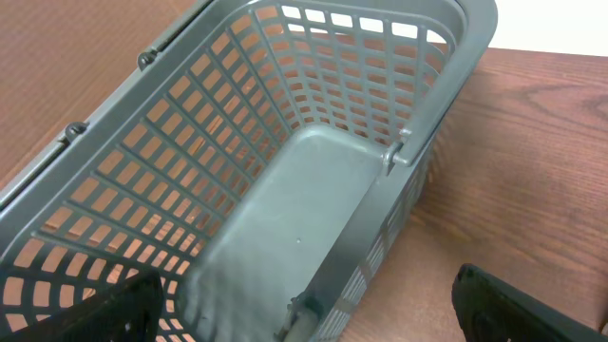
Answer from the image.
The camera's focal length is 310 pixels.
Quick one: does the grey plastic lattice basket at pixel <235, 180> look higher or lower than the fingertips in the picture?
Higher.
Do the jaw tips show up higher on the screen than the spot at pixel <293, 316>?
Yes.
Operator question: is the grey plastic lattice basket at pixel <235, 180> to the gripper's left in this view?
Yes.
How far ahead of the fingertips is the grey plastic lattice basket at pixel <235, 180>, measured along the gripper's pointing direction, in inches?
Roughly 13.1 inches.
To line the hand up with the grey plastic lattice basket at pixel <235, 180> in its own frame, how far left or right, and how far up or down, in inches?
4.2 inches left and 5.5 inches down.
